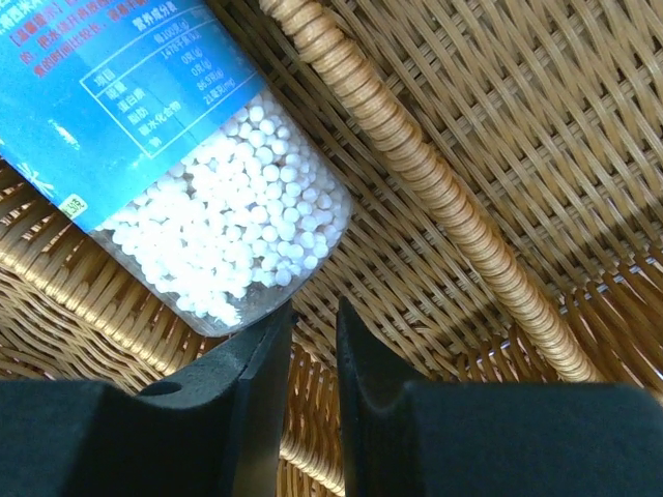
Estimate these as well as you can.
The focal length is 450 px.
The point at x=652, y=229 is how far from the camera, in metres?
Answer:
0.158 m
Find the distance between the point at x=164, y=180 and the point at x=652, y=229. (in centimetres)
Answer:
16.3 cm
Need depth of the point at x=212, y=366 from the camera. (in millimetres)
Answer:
86 mm
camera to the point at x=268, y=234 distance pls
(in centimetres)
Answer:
10.2 cm
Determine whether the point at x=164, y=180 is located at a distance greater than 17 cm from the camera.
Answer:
No
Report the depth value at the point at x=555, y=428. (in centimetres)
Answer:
3.2 cm
